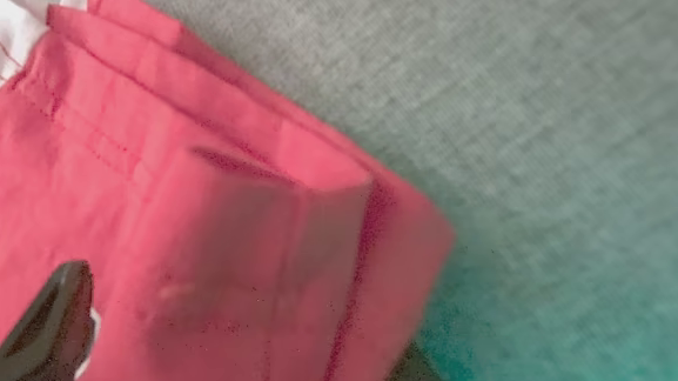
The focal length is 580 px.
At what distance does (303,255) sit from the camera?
0.082 m

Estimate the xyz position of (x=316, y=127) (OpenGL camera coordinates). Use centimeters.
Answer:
(-0.4, 1.0, -9.5)

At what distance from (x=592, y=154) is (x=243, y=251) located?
0.150 ft

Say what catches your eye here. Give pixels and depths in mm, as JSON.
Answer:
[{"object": "shorts", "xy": [173, 248], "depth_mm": 78}]

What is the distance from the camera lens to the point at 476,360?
8.3 cm

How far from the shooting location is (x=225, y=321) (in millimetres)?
79

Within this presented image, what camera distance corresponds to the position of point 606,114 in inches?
3.26

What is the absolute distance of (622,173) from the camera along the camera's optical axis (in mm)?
80

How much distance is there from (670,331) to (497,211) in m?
0.023

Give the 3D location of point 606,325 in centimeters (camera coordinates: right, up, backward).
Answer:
(3.0, -1.6, -7.7)

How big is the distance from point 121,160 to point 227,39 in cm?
3.7

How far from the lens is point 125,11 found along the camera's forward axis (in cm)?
12.0

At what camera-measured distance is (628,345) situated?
7.6 cm

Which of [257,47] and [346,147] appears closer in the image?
[346,147]

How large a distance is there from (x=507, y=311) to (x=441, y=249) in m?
0.011

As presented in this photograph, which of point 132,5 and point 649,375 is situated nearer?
point 649,375

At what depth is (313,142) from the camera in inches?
3.59
